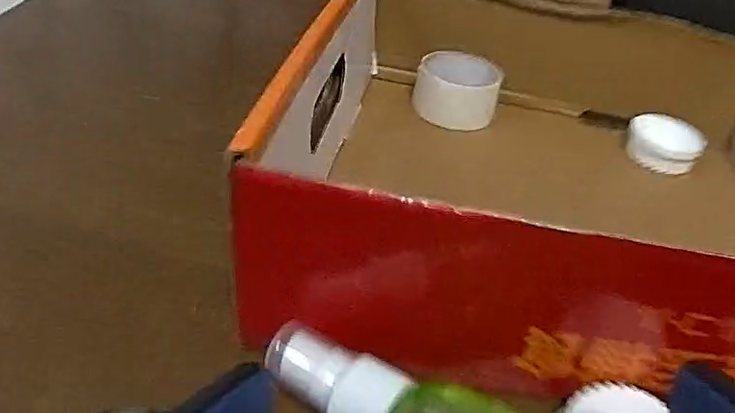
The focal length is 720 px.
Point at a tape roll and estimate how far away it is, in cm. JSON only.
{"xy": [457, 90], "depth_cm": 36.6}
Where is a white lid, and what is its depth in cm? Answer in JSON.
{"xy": [661, 143], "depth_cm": 37.9}
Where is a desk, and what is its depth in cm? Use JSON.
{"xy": [0, 207], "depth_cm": 25.3}
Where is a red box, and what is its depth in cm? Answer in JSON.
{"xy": [575, 283], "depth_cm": 20.1}
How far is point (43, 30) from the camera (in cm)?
39.6
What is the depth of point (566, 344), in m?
0.21
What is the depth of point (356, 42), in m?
0.35
